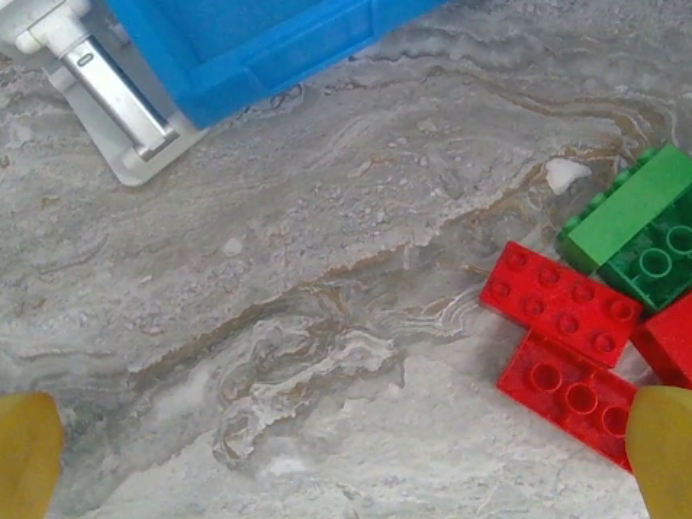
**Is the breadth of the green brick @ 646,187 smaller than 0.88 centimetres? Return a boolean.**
False

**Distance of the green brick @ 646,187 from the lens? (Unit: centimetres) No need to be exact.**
Depth: 25 centimetres.

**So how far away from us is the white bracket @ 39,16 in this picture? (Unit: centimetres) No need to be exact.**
It's 28 centimetres away.

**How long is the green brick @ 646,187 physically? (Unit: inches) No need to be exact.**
close to 3 inches

